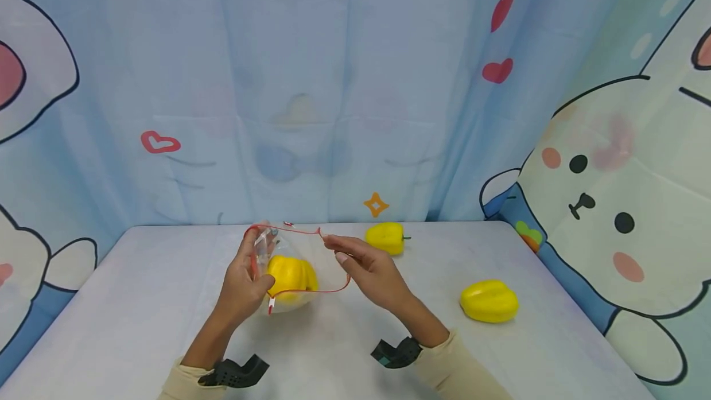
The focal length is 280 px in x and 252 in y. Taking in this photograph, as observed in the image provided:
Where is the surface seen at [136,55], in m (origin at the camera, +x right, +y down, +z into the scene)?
(-0.344, -0.252, 0.415)

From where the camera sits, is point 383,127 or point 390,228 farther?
point 390,228

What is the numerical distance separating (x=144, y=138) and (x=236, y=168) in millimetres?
177

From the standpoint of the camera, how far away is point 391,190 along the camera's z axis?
70.3 cm

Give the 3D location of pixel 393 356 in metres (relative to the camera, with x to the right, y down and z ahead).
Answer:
(0.048, 0.225, 0.370)

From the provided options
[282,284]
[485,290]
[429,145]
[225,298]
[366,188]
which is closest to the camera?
[225,298]

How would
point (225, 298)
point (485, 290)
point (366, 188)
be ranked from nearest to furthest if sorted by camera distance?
1. point (225, 298)
2. point (485, 290)
3. point (366, 188)

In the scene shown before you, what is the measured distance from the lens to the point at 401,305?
1.204 ft

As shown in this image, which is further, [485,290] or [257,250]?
[485,290]

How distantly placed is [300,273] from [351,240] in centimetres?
11.2

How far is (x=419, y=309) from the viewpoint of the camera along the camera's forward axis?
37.3 cm

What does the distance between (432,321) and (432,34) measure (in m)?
0.470

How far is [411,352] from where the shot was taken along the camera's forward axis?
0.371m

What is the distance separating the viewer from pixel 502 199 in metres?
0.782

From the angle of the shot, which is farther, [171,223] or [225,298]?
[171,223]

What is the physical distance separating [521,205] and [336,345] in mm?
601

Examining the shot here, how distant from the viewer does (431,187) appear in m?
0.709

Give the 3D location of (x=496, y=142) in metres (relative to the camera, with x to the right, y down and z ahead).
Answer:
(0.311, -0.142, 0.651)

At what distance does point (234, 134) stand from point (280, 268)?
0.306m

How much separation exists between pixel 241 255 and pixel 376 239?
0.331m

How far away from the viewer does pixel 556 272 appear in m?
0.654

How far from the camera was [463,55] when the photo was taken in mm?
480

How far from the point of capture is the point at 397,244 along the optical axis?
0.643 meters
